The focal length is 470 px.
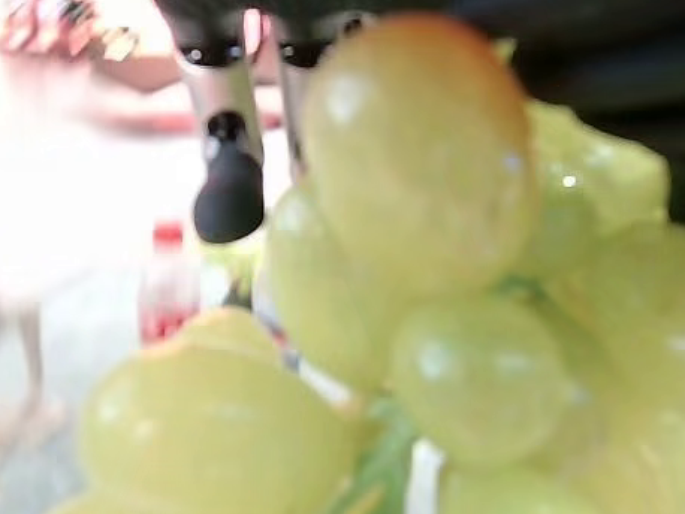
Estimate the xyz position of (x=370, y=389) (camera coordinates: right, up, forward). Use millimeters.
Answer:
(4, -20, 71)

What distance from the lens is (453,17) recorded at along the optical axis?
0.060m

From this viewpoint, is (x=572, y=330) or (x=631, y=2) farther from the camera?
(x=572, y=330)

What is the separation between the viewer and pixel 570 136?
9.8 cm

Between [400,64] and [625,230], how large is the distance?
1.97 inches

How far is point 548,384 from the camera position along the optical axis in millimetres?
65

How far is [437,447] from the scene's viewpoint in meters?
0.065

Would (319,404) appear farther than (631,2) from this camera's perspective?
Yes

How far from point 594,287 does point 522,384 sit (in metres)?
0.023

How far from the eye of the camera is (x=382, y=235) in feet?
0.199

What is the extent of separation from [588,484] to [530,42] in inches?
2.46

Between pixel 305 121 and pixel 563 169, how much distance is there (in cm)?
6.1

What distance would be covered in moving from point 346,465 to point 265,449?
1.4cm

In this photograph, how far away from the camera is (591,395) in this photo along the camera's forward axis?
0.070 m

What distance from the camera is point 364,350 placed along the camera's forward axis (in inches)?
2.67

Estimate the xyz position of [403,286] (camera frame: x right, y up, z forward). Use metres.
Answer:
(0.009, -0.004, 0.066)

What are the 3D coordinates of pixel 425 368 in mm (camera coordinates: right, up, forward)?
(11, -15, 63)

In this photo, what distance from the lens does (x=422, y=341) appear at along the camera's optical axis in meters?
0.064

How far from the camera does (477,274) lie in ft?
0.205

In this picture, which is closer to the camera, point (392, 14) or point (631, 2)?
point (631, 2)
